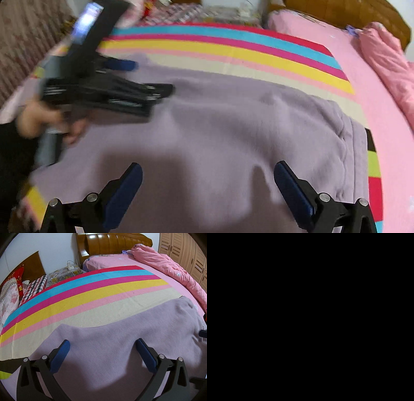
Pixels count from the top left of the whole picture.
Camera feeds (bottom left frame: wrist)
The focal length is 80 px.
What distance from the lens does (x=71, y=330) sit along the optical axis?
0.116 meters

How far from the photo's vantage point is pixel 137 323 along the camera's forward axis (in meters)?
0.120

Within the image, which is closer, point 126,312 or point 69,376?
point 69,376

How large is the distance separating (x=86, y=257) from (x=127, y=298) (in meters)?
1.156

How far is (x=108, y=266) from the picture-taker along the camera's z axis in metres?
0.582

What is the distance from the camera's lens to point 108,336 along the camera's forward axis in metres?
0.112

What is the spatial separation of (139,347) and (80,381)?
0.297 feet

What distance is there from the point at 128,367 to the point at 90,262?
1027 millimetres

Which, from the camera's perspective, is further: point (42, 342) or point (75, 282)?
point (75, 282)

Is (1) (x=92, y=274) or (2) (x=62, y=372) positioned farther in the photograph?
(1) (x=92, y=274)

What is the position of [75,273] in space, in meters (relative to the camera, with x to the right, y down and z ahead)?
(-0.342, -0.546, 0.837)

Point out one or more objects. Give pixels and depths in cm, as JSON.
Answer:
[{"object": "striped blanket", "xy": [77, 297], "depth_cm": 19.2}]

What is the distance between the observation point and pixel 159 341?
101mm

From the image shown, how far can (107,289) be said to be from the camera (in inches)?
8.07

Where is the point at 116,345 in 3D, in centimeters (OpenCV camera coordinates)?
(1.9, 3.8, 10.5)

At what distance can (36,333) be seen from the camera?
133 mm

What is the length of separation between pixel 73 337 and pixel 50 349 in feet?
0.139

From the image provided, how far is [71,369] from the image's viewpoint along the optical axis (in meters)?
0.085
